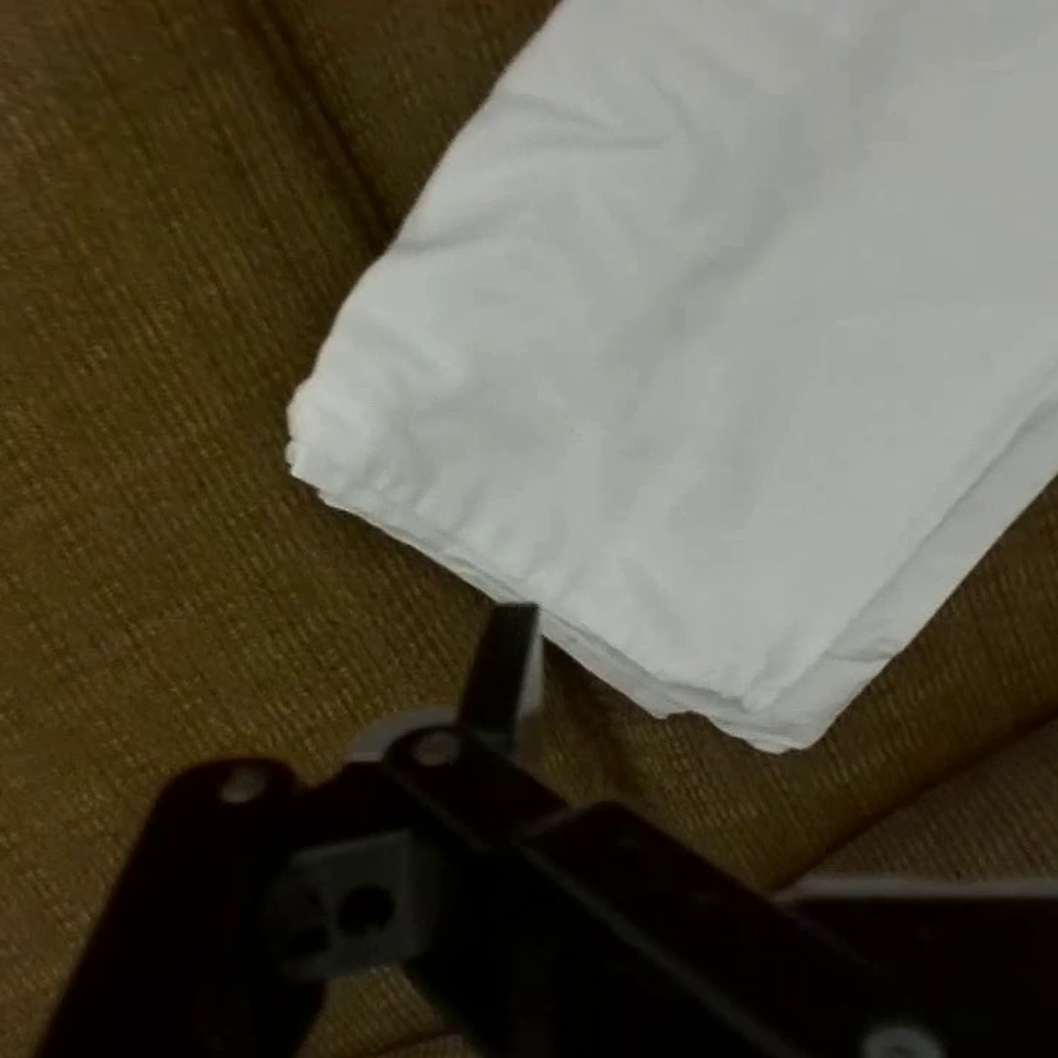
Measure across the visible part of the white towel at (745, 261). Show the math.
Real span ≈ 19.7 cm
Opposite edges: (506, 72), (1036, 491)
Span in the image = √((1036 − 506)² + (491 − 72)²) = 676 px
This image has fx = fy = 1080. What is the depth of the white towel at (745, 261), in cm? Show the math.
Distance = focal length × real span / span in the image = 1080 × 19.7 / 676 = 31.5 cm
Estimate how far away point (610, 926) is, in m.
0.08
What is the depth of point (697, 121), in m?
0.29
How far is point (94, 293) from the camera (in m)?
0.31
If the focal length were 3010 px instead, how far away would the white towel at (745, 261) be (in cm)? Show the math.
Distance = focal length × real span / span in the image = 3010 × 19.7 / 676 = 87.7 cm
